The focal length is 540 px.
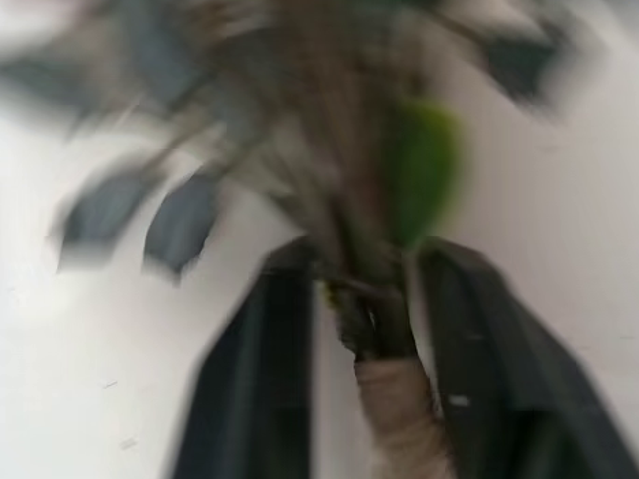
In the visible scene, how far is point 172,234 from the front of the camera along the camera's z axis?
124 millimetres

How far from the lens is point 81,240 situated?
128 mm

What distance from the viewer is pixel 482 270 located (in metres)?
0.088

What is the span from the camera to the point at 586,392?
0.238 feet

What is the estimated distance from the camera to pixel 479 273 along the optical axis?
87 mm

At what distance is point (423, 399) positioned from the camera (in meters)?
0.093

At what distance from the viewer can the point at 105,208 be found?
12.8 centimetres

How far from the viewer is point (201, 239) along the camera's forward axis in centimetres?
12.3

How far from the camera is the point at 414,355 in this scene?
97mm
